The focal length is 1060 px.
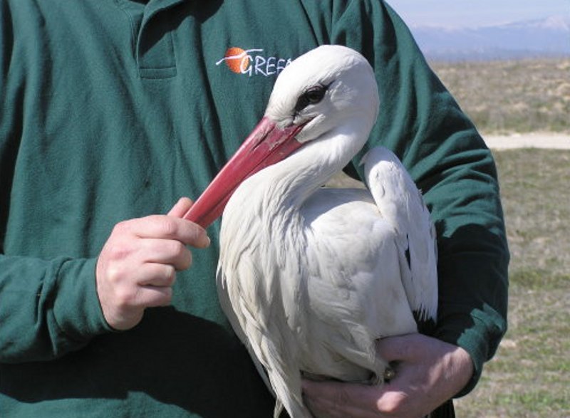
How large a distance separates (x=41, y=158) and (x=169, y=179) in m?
0.31

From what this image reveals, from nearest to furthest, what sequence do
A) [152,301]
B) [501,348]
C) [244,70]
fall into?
1. [152,301]
2. [244,70]
3. [501,348]

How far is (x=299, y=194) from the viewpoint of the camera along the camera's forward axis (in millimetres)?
2609

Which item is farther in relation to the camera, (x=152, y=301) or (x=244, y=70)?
(x=244, y=70)

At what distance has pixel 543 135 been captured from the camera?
2112 cm

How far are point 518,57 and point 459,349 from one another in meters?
38.6

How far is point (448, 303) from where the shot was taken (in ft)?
8.96

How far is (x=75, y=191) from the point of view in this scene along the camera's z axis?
2555mm

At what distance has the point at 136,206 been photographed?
2.56 meters

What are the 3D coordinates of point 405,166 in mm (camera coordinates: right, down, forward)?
(328, -115, 2887)

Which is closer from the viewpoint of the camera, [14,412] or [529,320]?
[14,412]

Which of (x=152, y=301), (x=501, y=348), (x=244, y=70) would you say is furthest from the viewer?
(x=501, y=348)

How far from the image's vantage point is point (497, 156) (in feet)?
55.2

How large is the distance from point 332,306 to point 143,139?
614 millimetres

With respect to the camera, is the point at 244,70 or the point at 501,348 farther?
the point at 501,348

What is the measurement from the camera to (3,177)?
255 cm

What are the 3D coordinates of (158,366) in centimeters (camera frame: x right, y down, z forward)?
(-31, 38, 255)

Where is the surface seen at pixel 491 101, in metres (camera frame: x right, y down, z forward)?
(4.85, -2.53, 24.86)

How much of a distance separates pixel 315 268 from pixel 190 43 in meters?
0.67

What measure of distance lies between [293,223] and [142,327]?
448 millimetres

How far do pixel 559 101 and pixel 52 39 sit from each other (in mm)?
22764

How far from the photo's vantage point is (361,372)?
8.84 ft

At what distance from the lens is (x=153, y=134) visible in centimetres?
260
